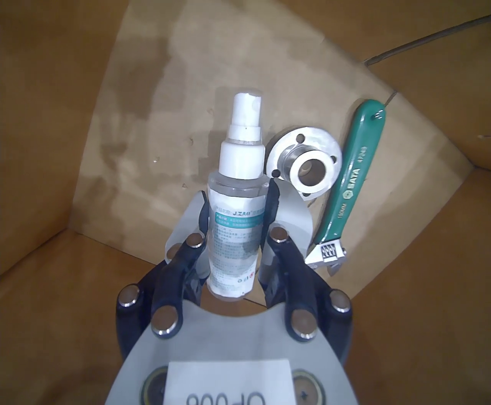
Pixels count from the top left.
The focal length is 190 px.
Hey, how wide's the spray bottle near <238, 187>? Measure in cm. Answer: My estimate is 3.3 cm.
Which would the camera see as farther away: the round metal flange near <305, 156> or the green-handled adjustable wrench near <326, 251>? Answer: I think the green-handled adjustable wrench.
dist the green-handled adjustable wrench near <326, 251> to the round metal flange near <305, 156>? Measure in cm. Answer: Around 8.8 cm, point to point.
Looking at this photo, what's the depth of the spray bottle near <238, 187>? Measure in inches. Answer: It's 3.9 in away.
